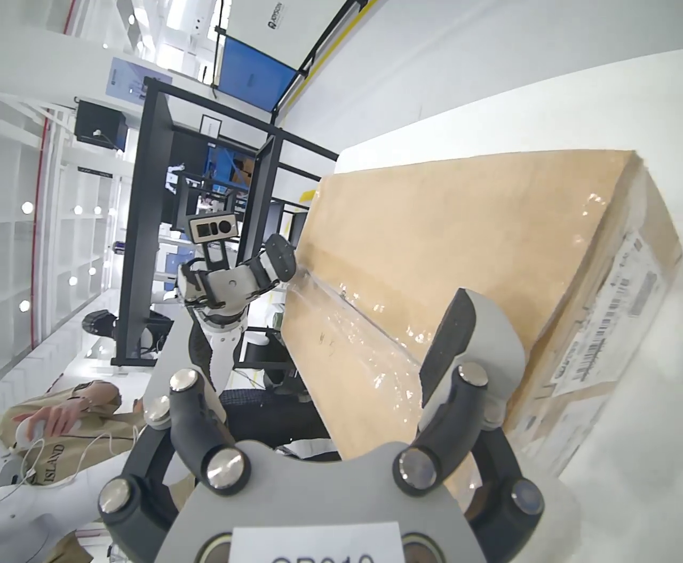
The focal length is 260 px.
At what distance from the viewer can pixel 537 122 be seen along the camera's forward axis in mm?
263

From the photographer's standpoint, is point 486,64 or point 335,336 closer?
point 335,336

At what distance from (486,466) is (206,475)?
7.9 centimetres

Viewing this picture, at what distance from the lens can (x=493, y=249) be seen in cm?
12.6

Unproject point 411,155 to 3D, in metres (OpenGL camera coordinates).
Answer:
(0.135, 0.227, -0.446)

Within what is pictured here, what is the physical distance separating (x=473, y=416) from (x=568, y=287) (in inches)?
2.96

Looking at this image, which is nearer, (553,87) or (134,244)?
(553,87)

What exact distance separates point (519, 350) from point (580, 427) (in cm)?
17.7

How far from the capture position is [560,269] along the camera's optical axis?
3.98 inches

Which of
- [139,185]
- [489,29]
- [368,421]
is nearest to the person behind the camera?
[368,421]

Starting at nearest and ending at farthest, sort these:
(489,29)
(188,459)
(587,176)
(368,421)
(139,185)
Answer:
1. (188,459)
2. (587,176)
3. (368,421)
4. (139,185)
5. (489,29)

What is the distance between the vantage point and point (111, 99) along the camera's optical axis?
9.773 feet

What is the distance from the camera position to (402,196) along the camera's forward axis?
196 mm

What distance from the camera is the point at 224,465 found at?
6.0 centimetres

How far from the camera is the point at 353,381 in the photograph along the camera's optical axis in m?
0.223

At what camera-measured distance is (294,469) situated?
62 mm

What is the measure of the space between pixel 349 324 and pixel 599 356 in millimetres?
170

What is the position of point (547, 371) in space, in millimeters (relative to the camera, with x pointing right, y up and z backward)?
(94, -38, -110)

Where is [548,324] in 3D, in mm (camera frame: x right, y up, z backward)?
(89, -16, -104)

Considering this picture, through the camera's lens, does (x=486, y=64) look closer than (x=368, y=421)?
No

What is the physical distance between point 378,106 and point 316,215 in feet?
5.708

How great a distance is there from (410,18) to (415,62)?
0.410 metres

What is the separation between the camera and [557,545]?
0.648 feet
